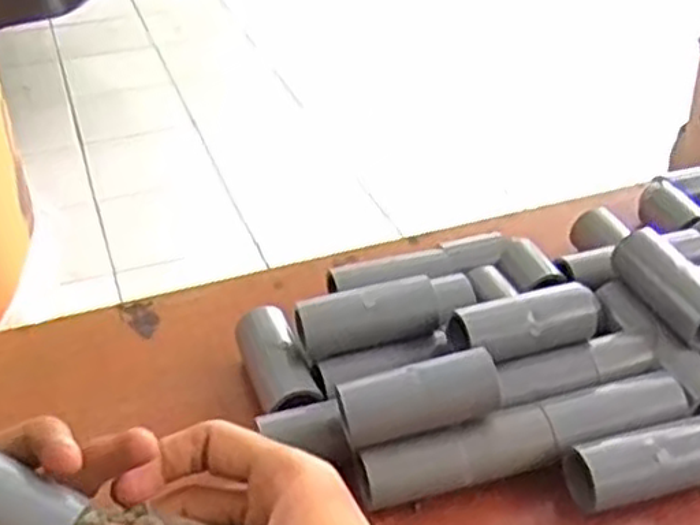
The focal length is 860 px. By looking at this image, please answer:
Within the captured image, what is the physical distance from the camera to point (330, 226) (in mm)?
1806

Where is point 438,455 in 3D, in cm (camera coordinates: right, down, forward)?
(3.8, 8.3, 37.2)

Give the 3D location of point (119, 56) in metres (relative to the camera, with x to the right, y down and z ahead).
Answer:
(-0.704, -0.629, 2.615)

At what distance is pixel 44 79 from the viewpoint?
2476mm

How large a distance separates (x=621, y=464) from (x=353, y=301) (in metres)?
0.140

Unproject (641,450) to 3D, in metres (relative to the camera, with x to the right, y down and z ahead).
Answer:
(0.126, 0.081, 0.374)

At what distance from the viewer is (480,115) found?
197.1cm

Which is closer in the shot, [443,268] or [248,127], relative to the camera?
[443,268]

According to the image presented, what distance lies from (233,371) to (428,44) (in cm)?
196.5

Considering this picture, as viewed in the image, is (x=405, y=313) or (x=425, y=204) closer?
(x=405, y=313)

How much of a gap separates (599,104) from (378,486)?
5.507 feet

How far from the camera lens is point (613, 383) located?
1.383 ft

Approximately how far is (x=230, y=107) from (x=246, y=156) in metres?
0.340

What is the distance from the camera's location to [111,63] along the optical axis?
8.534ft

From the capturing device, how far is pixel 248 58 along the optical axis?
2553 mm

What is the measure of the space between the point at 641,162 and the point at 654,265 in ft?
5.113

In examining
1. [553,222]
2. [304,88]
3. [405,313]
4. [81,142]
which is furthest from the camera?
[304,88]

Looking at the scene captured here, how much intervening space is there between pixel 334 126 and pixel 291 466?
1.836m

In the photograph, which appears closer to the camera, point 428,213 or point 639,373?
point 639,373

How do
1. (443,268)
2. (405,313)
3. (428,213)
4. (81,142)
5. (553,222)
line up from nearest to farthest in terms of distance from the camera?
(405,313) < (443,268) < (553,222) < (428,213) < (81,142)

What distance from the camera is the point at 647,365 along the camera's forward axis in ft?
1.391

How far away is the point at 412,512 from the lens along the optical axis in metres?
0.382

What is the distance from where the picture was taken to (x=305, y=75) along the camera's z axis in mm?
2449
